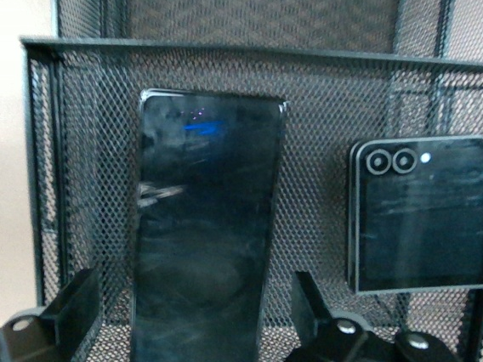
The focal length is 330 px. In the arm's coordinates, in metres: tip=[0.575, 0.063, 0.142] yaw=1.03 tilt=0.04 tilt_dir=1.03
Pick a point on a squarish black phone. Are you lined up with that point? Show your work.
Squarish black phone: at (422, 218)
Where the gripper would land: (198, 270)
Error right in the picture: about 0.115 m
Error up in the picture: about 0.027 m
Picture right, in the arm's axes = (cos(yaw), sin(yaw)) = (cos(1.03), sin(1.03)) = (0.515, 0.857)
Picture up, in the arm's axes = (-sin(yaw), cos(yaw)) = (-0.857, 0.515)
Move = error right * picture right + error up * picture up = 0.115 * (0.515, 0.857) + 0.027 * (-0.857, 0.515) = (0.036, 0.112) m
New position = tip + move = (0.575, 0.063) + (0.036, 0.112) = (0.611, 0.175) m
Length of the move = sqrt(0.036^2 + 0.112^2) = 0.118 m
Lined up (within 0.02 m)? 0.118 >= 0.02, so no
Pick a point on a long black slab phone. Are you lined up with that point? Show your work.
Long black slab phone: at (201, 226)
Where the gripper would land: (198, 270)
Error right in the picture: about 0.002 m
Error up in the picture: about 0.024 m
Picture right, in the arm's axes = (cos(yaw), sin(yaw)) = (cos(1.03), sin(1.03)) = (0.515, 0.857)
Picture up, in the arm's axes = (-sin(yaw), cos(yaw)) = (-0.857, 0.515)
Move = error right * picture right + error up * picture up = 0.002 * (0.515, 0.857) + 0.024 * (-0.857, 0.515) = (-0.020, 0.014) m
New position = tip + move = (0.575, 0.063) + (-0.020, 0.014) = (0.555, 0.077) m
Length of the move = sqrt((-0.020)^2 + 0.014^2) = 0.024 m
Lined up (within 0.02 m)? 0.024 >= 0.02, so no
